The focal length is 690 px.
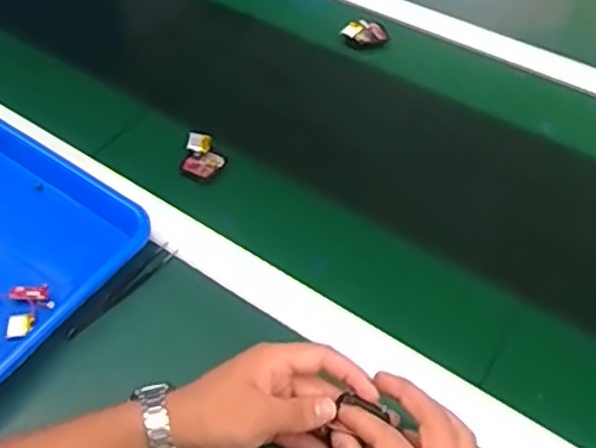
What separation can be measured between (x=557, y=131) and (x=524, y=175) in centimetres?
62.3

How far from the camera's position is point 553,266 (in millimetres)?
1371

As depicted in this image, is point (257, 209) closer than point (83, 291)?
No

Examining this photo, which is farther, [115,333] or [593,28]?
[593,28]

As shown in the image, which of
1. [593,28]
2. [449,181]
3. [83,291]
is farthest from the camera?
[449,181]

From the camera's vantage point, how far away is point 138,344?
576mm

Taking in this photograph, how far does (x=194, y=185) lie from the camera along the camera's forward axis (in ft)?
2.146

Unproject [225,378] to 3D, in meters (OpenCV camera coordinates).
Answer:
(-0.048, 0.100, 0.451)

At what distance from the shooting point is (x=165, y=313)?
58.9cm

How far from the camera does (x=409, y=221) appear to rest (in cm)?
147.1

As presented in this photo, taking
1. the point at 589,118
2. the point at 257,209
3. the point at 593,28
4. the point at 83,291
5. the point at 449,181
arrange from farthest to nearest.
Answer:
the point at 449,181 > the point at 593,28 > the point at 589,118 > the point at 257,209 > the point at 83,291

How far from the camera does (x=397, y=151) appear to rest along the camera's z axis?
56.42 inches

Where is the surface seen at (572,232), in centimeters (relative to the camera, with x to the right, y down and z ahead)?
(50.3, 1.4, 134.6)

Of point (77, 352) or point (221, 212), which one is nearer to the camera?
point (77, 352)

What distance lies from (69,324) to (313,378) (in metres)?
0.198

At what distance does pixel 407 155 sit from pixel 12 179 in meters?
0.943

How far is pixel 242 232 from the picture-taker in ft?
2.098

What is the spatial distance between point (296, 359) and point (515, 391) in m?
0.181

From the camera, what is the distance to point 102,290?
0.544 m

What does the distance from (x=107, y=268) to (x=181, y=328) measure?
0.297 feet

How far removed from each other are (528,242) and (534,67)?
2.126 ft

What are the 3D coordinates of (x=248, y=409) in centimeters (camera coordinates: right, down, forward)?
(-3.2, 11.4, 43.3)

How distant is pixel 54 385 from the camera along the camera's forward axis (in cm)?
53.3
